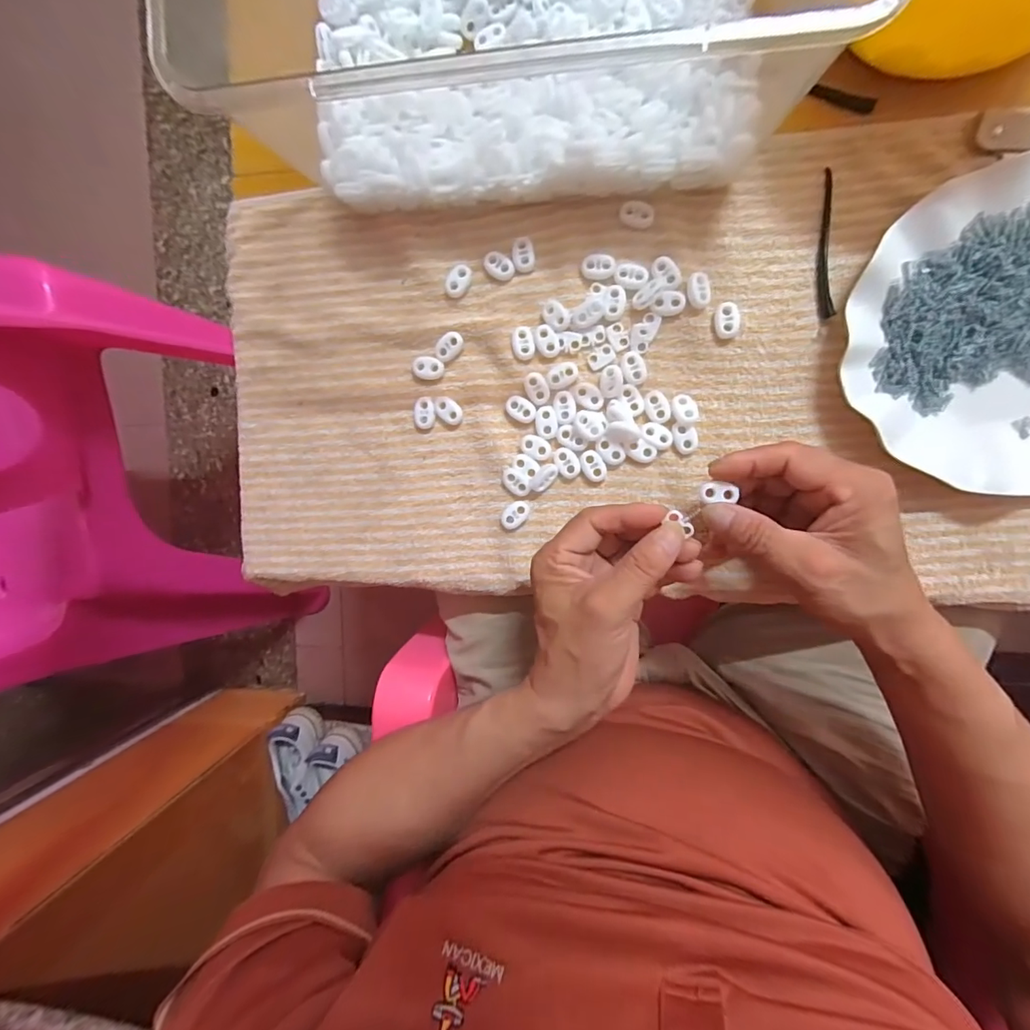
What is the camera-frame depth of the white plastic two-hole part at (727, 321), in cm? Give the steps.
Edges: (727, 301), (727, 340)
Physical span across the view ~ 2.6 cm
Apparent span = 340 - 301 = 39 px
Focal length ~ 480 px
Depth = focal length * physical span / apparent span = 480 * 2.6 / 39 = 32.0 cm
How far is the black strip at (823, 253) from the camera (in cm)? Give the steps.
Edges: (824, 169), (827, 321)
Physical span across the view ~ 9.6 cm
Apparent span = sqrt((827 - 824)**2 + (321 - 169)**2) = 152 px
Depth = focal length * physical span / apparent span = 480 * 9.6 / 152 = 30.3 cm
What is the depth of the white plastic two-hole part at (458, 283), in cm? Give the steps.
Edges: (458, 264), (458, 298)
Physical span across the view ~ 2.4 cm
Apparent span = 298 - 264 = 34 px
Depth = focal length * physical span / apparent span = 480 * 2.4 / 34 = 33.9 cm
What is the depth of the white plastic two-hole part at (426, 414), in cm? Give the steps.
Edges: (424, 397), (424, 431)
Physical span across the view ~ 2.5 cm
Apparent span = 431 - 397 = 34 px
Depth = focal length * physical span / apparent span = 480 * 2.5 / 34 = 35.3 cm
